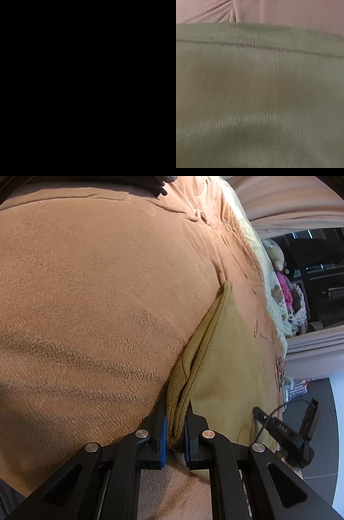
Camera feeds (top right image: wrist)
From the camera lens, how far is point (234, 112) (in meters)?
0.167

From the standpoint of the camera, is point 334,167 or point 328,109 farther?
point 328,109

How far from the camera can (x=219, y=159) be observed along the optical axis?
137mm

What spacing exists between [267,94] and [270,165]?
0.068 meters

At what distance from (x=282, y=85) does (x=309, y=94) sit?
0.028 m

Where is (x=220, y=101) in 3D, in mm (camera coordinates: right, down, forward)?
(-34, 16, 175)

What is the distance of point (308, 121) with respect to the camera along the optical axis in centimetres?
17.0

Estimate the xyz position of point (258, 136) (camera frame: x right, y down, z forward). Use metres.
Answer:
(0.000, 0.041, 0.154)

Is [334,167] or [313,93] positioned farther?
[313,93]

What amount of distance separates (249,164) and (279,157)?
24 mm

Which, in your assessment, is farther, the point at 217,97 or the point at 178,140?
the point at 217,97

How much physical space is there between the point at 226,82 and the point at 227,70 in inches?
0.67

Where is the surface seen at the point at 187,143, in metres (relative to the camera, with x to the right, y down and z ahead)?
(-0.056, 0.045, 0.142)

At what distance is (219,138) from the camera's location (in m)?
0.147

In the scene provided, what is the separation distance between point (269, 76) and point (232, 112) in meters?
0.060

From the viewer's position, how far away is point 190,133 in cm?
14.8

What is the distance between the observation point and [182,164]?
0.132 metres

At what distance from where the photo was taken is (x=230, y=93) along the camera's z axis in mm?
184

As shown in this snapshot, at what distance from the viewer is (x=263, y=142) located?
0.496ft

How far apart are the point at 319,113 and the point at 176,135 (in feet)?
0.417

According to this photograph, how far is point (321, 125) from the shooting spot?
16.9cm
